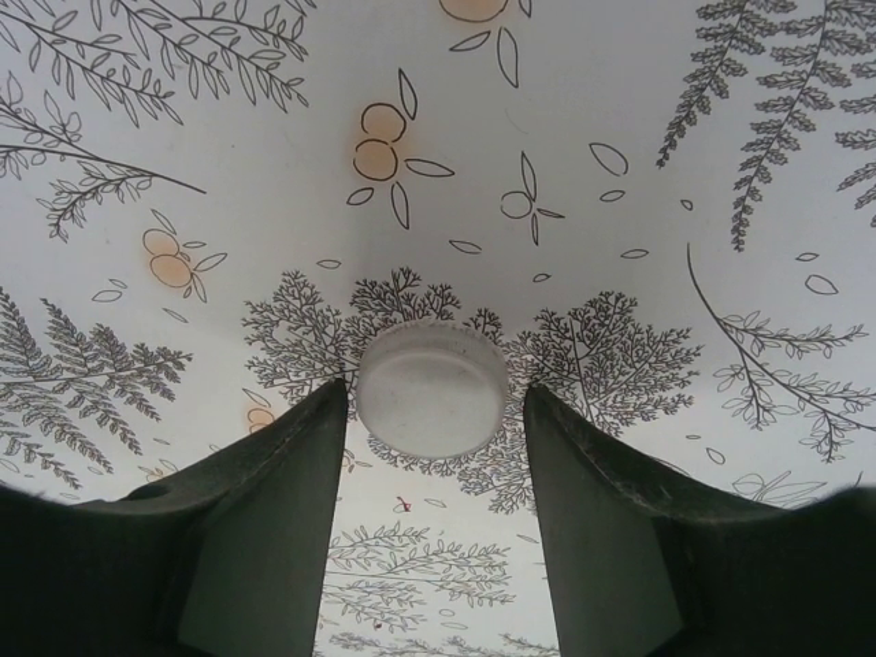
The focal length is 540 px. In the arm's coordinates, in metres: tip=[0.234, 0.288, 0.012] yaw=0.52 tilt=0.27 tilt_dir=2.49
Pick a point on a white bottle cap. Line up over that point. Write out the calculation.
White bottle cap: at (434, 389)
Going straight down, the gripper lands at: (434, 395)
Offset right in the picture ≈ 0.001 m
Offset up in the picture ≈ 0.011 m
Picture right, in the arm's axes = (cos(yaw), sin(yaw)) = (cos(0.52), sin(0.52)) = (0.868, 0.497)
Picture up, in the arm's axes = (-sin(yaw), cos(yaw)) = (-0.497, 0.868)
Move = offset right × picture right + offset up × picture up = 0.001 × (0.868, 0.497) + 0.011 × (-0.497, 0.868) = (-0.005, 0.010) m
New position = tip + move = (0.234, 0.288) + (-0.005, 0.010) = (0.229, 0.298) m
Length of the move = √((-0.005)² + 0.010²) = 0.011 m
Already lined up (within 0.02 m)? 0.011 < 0.02, so yes
